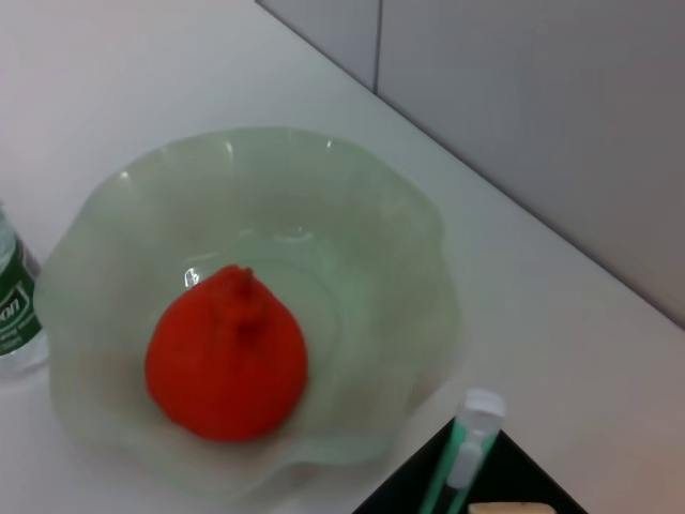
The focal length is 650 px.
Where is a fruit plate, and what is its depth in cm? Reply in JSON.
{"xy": [353, 177], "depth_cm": 39.8}
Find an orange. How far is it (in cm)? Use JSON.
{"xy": [227, 357], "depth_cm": 30.9}
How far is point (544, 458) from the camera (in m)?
0.347
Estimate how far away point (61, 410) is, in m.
0.305
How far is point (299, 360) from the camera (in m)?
0.339
